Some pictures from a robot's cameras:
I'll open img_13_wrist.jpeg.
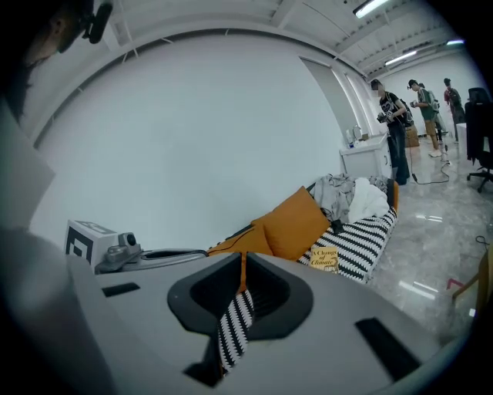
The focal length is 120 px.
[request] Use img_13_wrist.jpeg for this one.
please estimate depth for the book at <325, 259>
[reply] 54.5 cm.
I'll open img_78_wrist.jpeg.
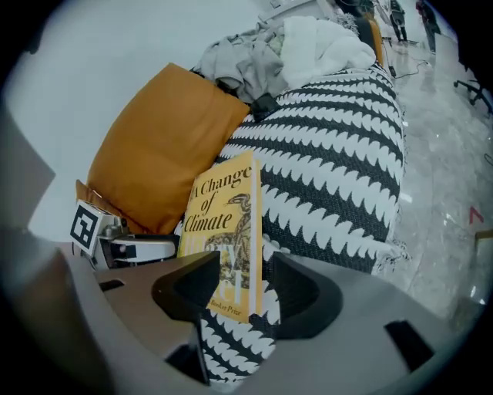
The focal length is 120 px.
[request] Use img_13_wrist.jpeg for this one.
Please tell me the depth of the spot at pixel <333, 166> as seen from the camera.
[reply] 113.1 cm.
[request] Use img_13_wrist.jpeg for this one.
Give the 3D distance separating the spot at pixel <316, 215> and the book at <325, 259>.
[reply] 34.1 cm.
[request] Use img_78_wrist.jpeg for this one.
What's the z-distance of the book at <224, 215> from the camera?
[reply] 16.3 cm.
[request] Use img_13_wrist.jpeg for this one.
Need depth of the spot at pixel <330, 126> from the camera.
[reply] 111.4 cm.
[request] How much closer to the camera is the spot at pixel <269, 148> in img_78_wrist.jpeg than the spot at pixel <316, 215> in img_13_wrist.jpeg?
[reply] 58.4 cm.
